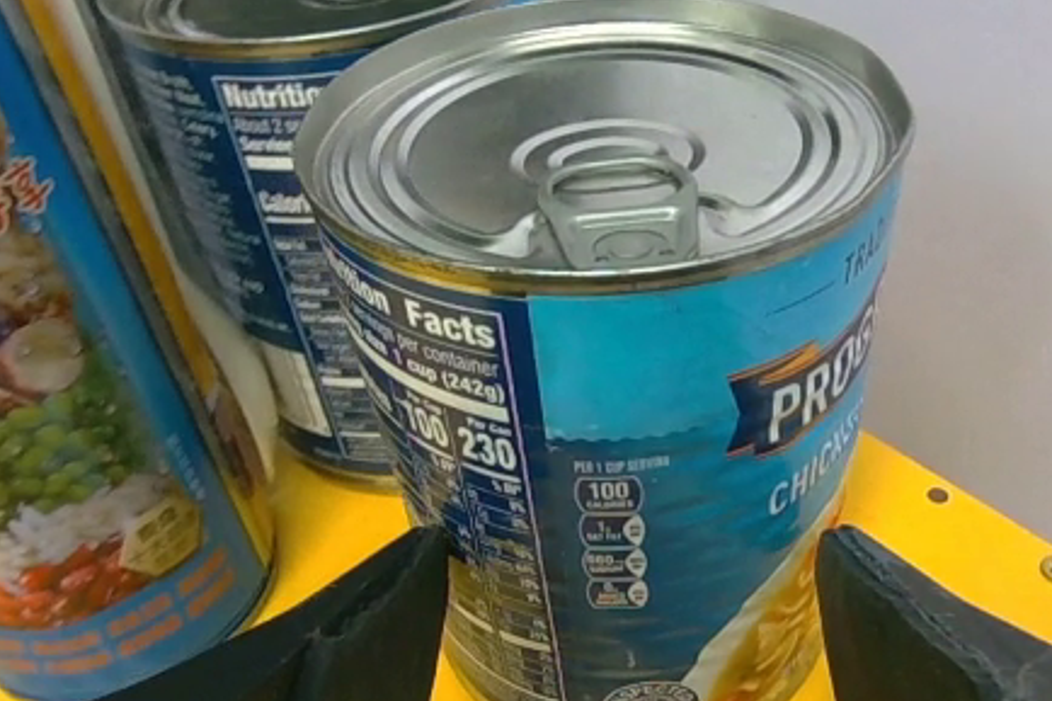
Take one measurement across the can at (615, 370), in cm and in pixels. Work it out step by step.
Real span ≈ 7.2 cm
Opposite edges: (350, 323), (858, 414)
Span in pixels = √((858 − 350)² + (414 − 323)²) = 516 px
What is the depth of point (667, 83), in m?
0.136
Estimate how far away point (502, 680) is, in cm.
16.3
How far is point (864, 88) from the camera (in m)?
0.130
